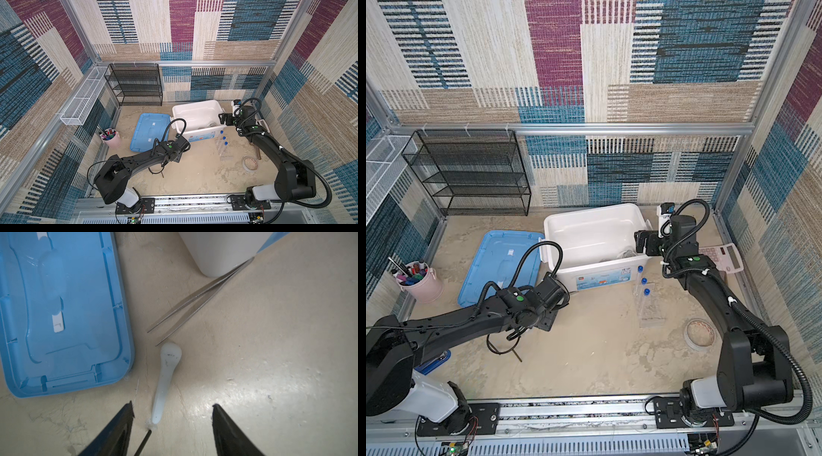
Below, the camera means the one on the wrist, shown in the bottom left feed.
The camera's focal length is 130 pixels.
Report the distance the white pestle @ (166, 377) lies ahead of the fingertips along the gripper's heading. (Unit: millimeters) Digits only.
52
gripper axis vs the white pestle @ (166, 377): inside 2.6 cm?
Yes
